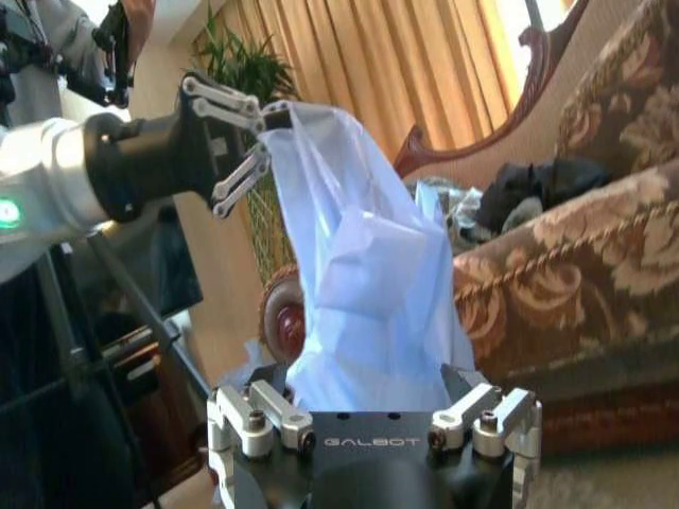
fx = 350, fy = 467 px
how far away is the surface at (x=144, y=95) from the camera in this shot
261 centimeters

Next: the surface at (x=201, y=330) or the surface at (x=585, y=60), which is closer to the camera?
the surface at (x=585, y=60)

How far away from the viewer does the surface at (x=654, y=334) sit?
63 centimeters

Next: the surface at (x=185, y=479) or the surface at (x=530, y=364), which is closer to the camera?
the surface at (x=530, y=364)

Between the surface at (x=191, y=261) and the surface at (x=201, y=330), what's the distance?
36 centimeters

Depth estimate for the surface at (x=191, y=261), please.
238 centimeters

